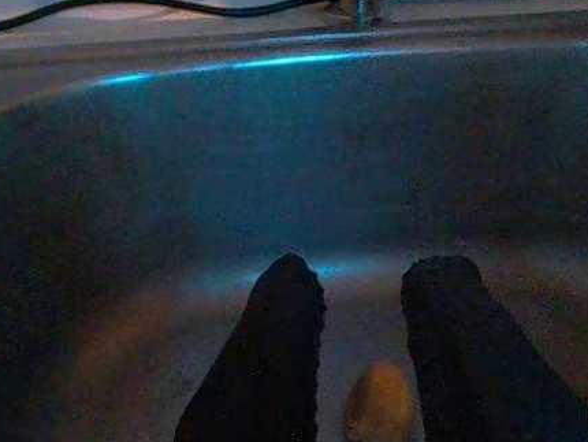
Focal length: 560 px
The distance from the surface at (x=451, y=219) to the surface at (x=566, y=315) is 10.2 centimeters.
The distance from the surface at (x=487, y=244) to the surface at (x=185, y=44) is 24.2 centimeters.
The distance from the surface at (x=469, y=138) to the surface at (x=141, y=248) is 21.8 centimeters.
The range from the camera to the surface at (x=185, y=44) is 33.0 centimeters.
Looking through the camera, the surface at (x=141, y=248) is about 34.8 centimeters away.
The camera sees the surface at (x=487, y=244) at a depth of 38.9 centimeters.
